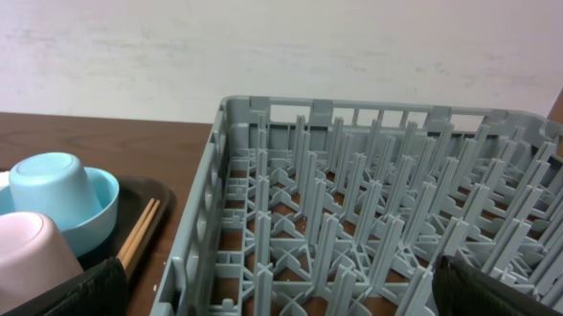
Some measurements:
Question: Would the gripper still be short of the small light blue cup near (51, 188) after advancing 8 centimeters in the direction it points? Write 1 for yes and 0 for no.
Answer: 1

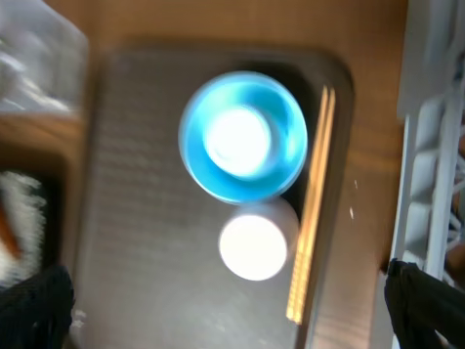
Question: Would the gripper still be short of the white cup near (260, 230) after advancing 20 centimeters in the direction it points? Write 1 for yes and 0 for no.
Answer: 0

